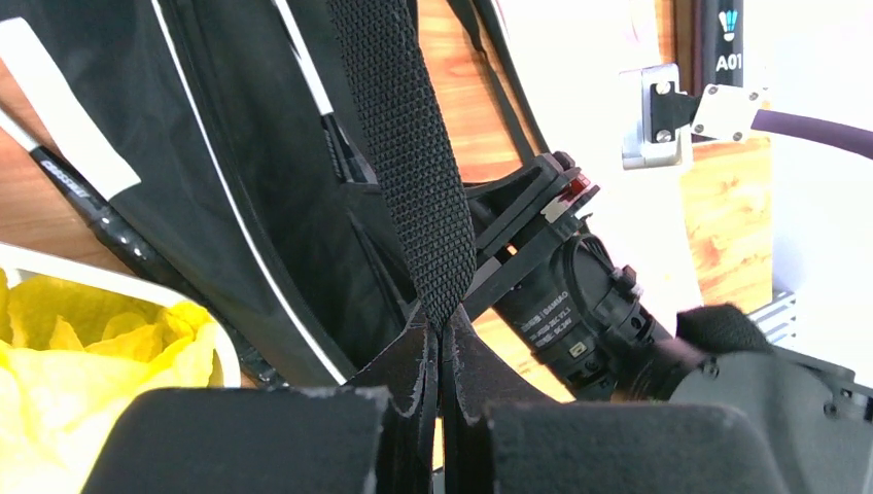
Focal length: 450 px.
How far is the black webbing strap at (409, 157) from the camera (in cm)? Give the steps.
Physical size: about 1.9 cm
Edges: (374, 168), (450, 145)
Size in the image = sqrt((450 - 374)^2 + (168 - 145)^2) = 79 px
Depth = focal length * physical size / size in the image = 450 * 1.9 / 79 = 10.8 cm
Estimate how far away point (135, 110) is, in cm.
27.3
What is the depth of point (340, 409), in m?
0.03
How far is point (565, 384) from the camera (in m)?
0.22
